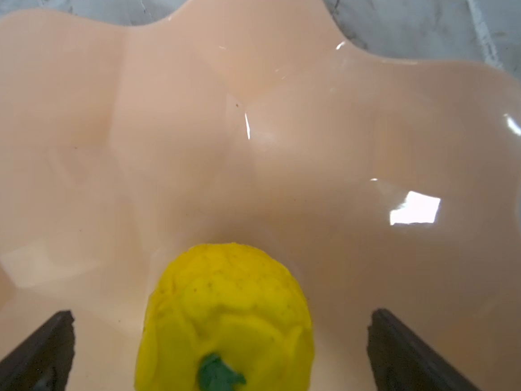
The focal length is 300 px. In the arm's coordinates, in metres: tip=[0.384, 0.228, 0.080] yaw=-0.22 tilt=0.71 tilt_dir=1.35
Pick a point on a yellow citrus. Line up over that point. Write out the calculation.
Yellow citrus: at (227, 297)
Going straight down, the gripper lands at: (219, 325)
Offset right in the picture ≈ 0.003 m
Offset up in the picture ≈ 0.008 m
Picture right, in the arm's axes = (cos(yaw), sin(yaw)) = (cos(-0.22), sin(-0.22)) = (0.976, -0.218)
Picture up, in the arm's axes = (-sin(yaw), cos(yaw)) = (0.218, 0.976)
Move = offset right * picture right + offset up * picture up = 0.003 * (0.976, -0.218) + 0.008 * (0.218, 0.976) = (0.005, 0.007) m
New position = tip + move = (0.384, 0.228) + (0.005, 0.007) = (0.389, 0.235) m
Distance to move = sqrt(0.005^2 + 0.007^2) = 0.009 m
Lined up already (within 0.02 m)? 0.009 < 0.02, so yes
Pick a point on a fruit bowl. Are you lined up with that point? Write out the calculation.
Fruit bowl: at (171, 97)
Going straight down, the gripper lands at: (219, 325)
Offset right in the picture ≈ -0.021 m
Offset up in the picture ≈ 0.082 m
Picture right, in the arm's axes = (cos(yaw), sin(yaw)) = (cos(-0.22), sin(-0.22)) = (0.976, -0.218)
Picture up, in the arm's axes = (-sin(yaw), cos(yaw)) = (0.218, 0.976)
Move = offset right * picture right + offset up * picture up = -0.021 * (0.976, -0.218) + 0.082 * (0.218, 0.976) = (-0.003, 0.085) m
New position = tip + move = (0.384, 0.228) + (-0.003, 0.085) = (0.381, 0.313) m
Distance to move = sqrt((-0.003)^2 + 0.085^2) = 0.085 m
Lined up (within 0.02 m)? 0.085 >= 0.02, so no
